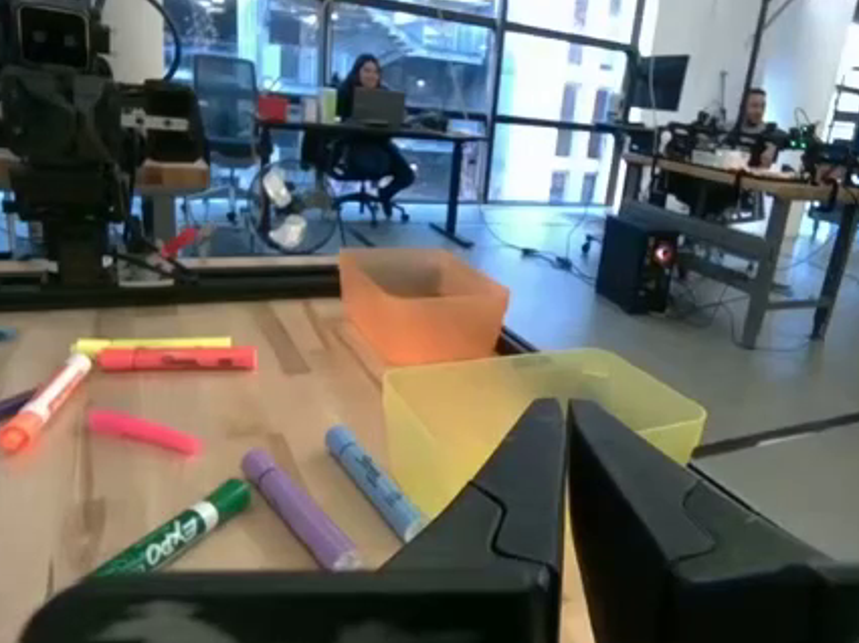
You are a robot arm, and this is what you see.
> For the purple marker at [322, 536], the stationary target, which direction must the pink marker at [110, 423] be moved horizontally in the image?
right
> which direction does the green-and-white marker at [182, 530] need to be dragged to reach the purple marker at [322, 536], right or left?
right
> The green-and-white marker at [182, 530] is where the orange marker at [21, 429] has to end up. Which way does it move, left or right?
right
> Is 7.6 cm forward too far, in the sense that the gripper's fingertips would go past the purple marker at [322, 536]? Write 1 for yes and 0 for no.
0
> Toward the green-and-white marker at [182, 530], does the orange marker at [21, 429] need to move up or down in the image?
down
